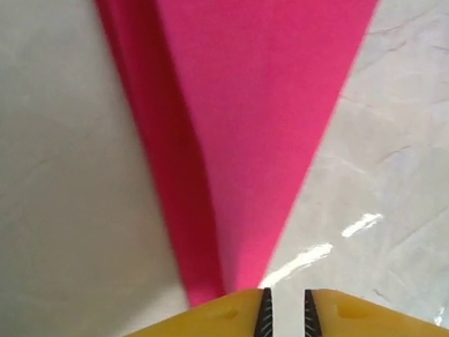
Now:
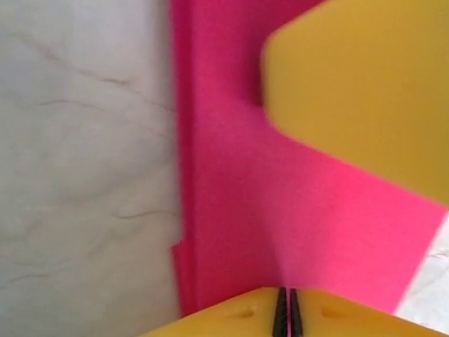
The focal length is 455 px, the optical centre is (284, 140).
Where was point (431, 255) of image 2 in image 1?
[370, 33]
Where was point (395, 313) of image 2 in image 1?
[340, 91]
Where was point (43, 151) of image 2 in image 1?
out of view
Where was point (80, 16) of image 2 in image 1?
out of view
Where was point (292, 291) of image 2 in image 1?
on the gripper
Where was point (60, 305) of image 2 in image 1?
out of view
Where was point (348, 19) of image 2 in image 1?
out of view
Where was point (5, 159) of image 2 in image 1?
out of view
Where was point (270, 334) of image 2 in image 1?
on the gripper
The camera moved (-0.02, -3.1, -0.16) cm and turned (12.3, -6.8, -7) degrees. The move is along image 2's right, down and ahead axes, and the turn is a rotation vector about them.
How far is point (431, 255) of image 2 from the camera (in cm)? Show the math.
Match in image 1: (370, 33)
Lens distortion: small
Corrected for the turn = (370, 33) rotated by (-12.3, 6.8, 7) degrees = (431, 145)
Shift in y = 145 - 255 = -110 px
Pixels from centre = 145 - 140 = 5 px
Depth = (focal length * move down - pixels from centre * move ahead) / shift = (455 * (-3.1) - 5 * (-0.16)) / (-110) = (-1410.5 - (-0.8)) / (-110) = -1409.7 / (-110) = 12.8 cm
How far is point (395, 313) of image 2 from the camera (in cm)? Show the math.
Match in image 1: (340, 91)
Lens distortion: small
Corrected for the turn = (340, 91) rotated by (-12.3, 6.8, 7) degrees = (396, 200)
Shift in y = 200 - 313 = -113 px
Pixels from centre = 200 - 140 = 60 px
Depth = (focal length * move down - pixels from centre * move ahead) / shift = (455 * (-3.1) - 60 * (-0.16)) / (-113) = (-1410.5 - (-9.6)) / (-113) = -1400.9 / (-113) = 12.4 cm
